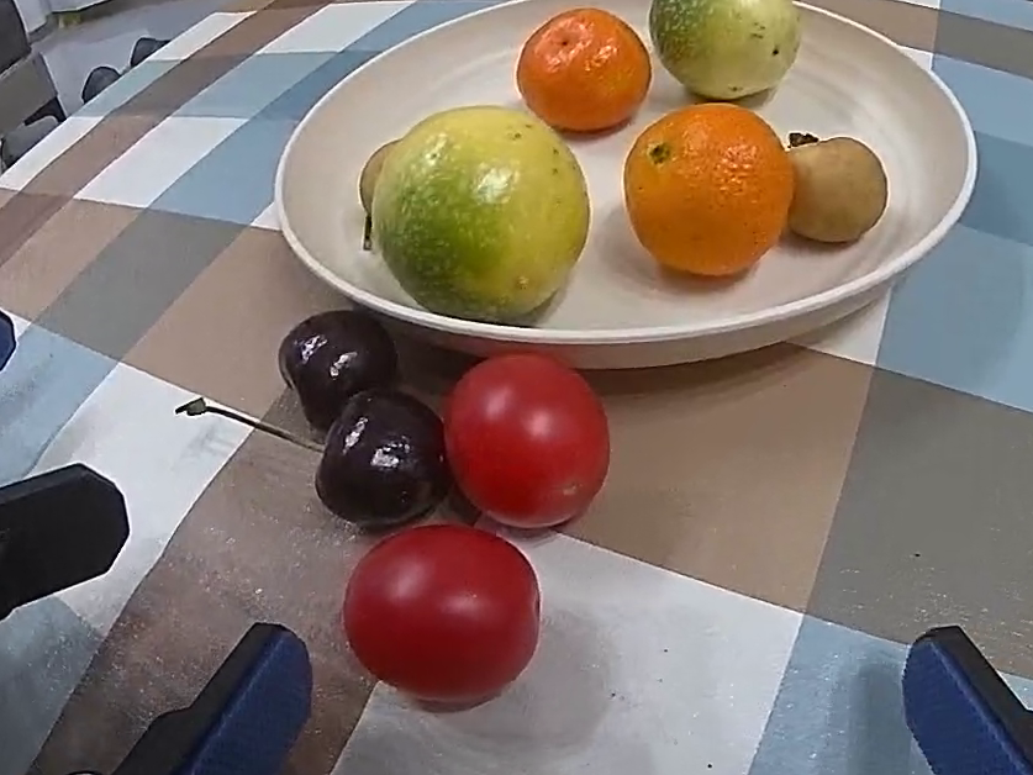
which of the white plate at (430, 68) and the red tomato at (525, 425) does the camera see from farther away
Reply in plain English. Answer: Looks like the white plate.
Could you tell me the width of the red tomato at (525, 425) in meters? Reply in plain English. Answer: That'd be about 0.029 m.
What's the distance between the red tomato at (525, 425) and the white plate at (430, 68) in meters? Reply in plain English. Answer: About 0.183 m apart.
